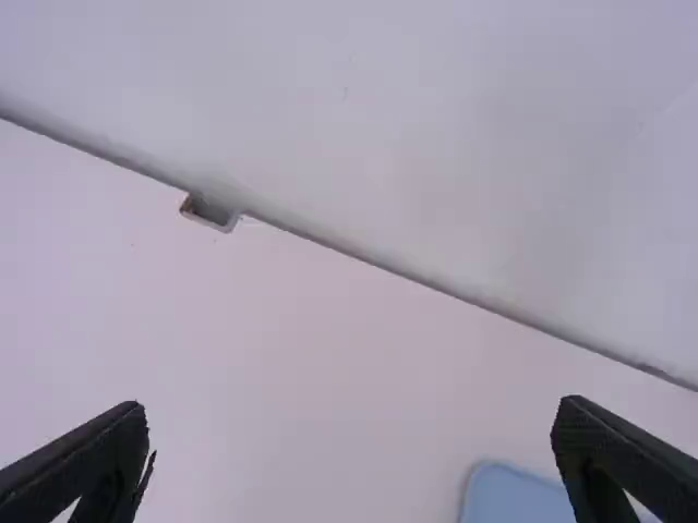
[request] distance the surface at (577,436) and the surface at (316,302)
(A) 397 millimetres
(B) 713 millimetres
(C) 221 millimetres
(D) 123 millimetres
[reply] (A)
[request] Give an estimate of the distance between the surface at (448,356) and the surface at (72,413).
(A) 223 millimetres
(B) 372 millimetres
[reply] (B)
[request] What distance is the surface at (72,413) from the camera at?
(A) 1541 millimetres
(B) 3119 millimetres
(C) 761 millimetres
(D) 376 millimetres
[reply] (D)
